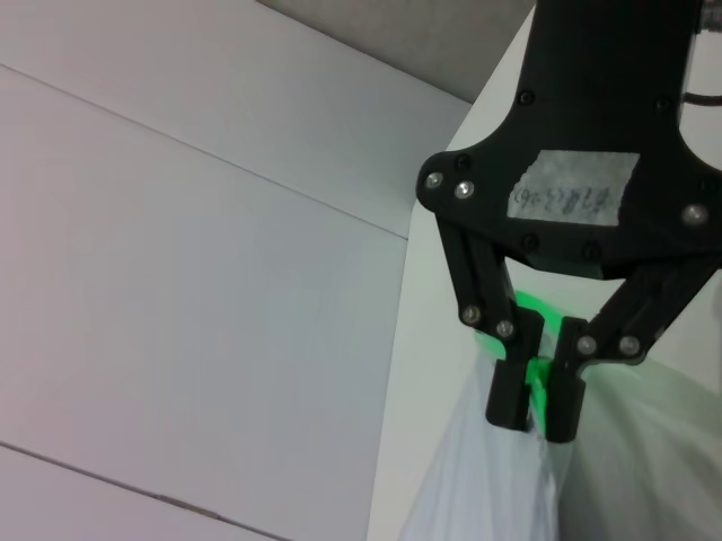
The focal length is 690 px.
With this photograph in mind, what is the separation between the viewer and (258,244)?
28.99 inches

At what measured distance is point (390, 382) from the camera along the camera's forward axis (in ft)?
2.23

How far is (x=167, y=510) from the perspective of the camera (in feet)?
1.70

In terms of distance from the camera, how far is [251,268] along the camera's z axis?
70.9 cm

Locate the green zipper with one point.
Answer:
[544, 313]

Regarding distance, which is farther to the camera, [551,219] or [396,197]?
[396,197]

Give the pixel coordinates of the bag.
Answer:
[496, 485]

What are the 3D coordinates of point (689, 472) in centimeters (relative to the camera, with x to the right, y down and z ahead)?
(12.5, 7.4, 25.9)

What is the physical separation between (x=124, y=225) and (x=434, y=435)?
0.37m

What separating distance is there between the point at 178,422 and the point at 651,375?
1.282 ft

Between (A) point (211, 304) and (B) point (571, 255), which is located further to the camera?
(A) point (211, 304)

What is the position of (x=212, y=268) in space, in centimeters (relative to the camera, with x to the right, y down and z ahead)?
(-14.1, -0.5, 68.7)

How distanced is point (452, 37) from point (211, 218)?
532 mm

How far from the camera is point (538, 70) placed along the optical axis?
182 mm

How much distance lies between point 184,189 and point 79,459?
322 millimetres

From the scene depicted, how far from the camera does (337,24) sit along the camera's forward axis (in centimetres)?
105.1

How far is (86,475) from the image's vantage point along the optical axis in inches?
20.17

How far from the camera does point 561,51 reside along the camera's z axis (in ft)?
0.59

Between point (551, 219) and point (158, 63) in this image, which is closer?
point (551, 219)
